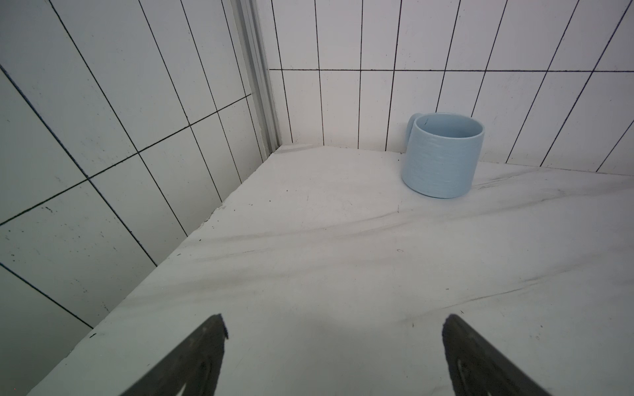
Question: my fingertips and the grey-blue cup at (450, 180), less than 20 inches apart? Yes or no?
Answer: Yes

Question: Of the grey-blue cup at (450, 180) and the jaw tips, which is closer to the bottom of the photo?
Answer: The jaw tips

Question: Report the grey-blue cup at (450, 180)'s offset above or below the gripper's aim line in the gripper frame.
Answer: 1.0 inches down

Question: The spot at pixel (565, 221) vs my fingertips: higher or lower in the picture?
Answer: Higher

